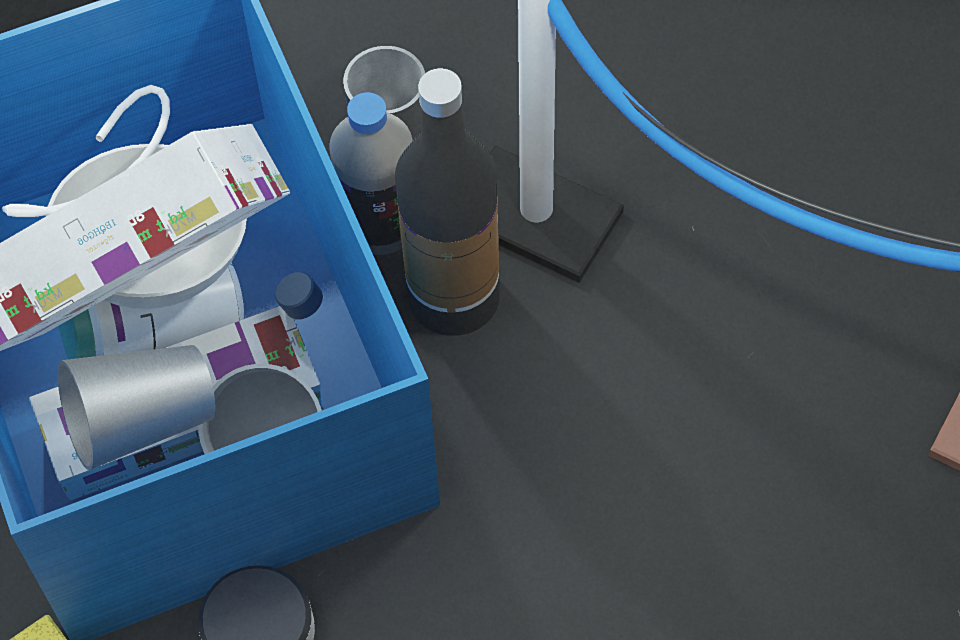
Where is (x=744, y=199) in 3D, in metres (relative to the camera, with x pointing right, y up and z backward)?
(0.197, 0.090, -1.581)

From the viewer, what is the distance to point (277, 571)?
1.603 meters

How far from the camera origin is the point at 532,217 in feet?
5.776

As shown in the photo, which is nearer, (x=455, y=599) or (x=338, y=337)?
(x=455, y=599)

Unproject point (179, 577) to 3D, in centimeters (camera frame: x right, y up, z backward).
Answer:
(-22.4, -19.2, -158.4)

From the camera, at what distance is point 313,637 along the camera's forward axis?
160.6 cm

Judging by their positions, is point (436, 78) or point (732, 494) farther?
point (732, 494)

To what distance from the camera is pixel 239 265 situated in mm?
1767

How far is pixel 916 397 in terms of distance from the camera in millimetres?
1699

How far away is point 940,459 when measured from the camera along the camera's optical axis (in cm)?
166.7

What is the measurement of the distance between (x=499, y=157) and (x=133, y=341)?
14.14 inches

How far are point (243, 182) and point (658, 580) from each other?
0.462m

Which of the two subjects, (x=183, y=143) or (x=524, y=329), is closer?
(x=183, y=143)

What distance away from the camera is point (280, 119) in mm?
1722

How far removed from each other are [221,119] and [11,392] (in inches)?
11.60

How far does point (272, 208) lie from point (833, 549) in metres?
0.545

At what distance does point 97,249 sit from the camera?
4.563 feet
